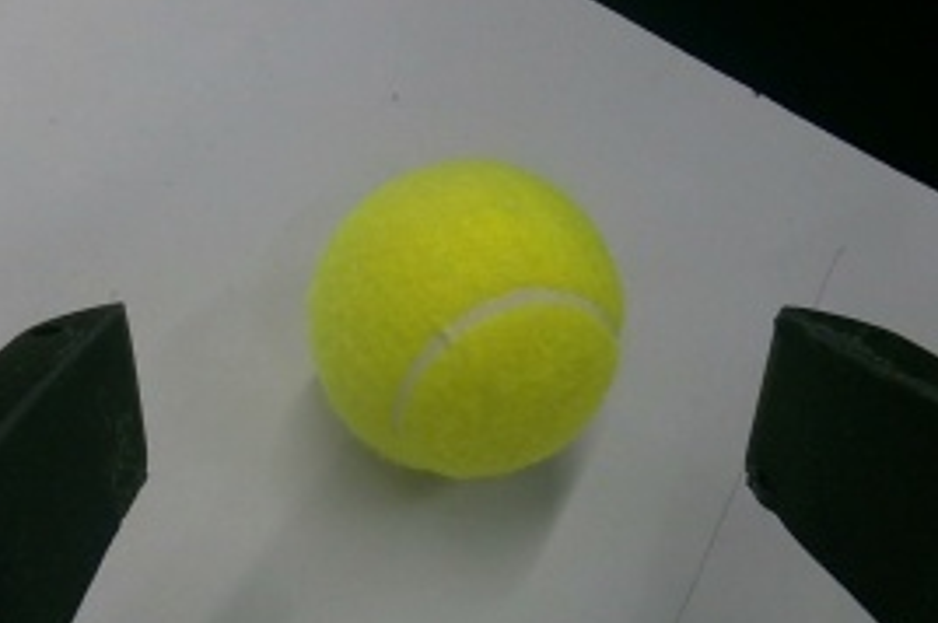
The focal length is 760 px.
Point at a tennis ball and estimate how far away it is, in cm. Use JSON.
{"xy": [463, 299], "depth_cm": 13.4}
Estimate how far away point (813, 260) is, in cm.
25.2
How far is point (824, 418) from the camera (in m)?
0.087
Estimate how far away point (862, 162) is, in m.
0.287
